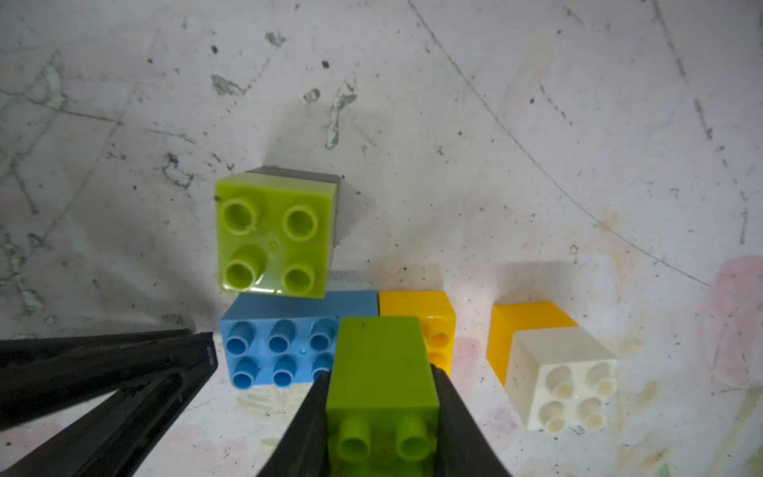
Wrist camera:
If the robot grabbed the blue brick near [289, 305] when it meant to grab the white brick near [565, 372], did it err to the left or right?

Left.

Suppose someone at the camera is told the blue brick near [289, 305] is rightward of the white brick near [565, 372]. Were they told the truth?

No.

